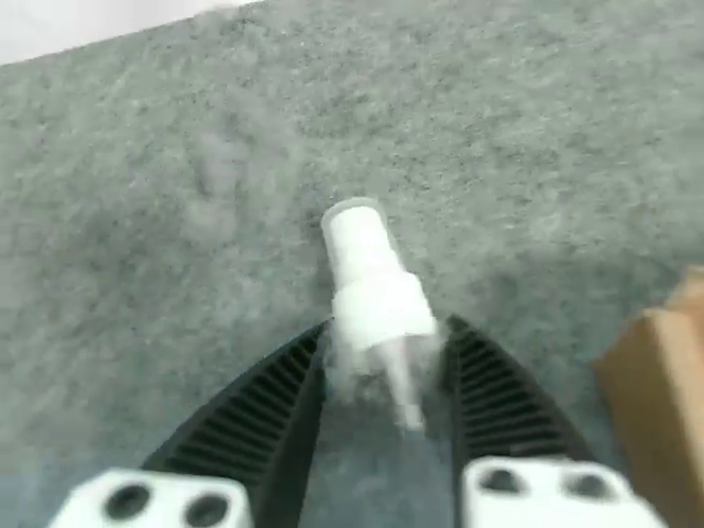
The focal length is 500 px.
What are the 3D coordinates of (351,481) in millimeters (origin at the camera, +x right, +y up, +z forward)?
(0, -45, 104)

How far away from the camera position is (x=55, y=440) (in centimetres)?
11.6

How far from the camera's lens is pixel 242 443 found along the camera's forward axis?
92mm

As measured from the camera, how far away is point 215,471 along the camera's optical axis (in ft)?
0.282

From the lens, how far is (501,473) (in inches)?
3.02

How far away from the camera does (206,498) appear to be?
0.245 ft

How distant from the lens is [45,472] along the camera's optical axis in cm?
11.4

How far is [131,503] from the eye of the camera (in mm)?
77

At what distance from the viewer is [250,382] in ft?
0.347

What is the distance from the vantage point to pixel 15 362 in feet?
0.410

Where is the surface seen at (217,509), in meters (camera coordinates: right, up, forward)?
(-0.020, -0.037, 0.075)

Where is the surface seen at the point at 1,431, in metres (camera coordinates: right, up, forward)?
(-0.082, -0.039, 0.116)
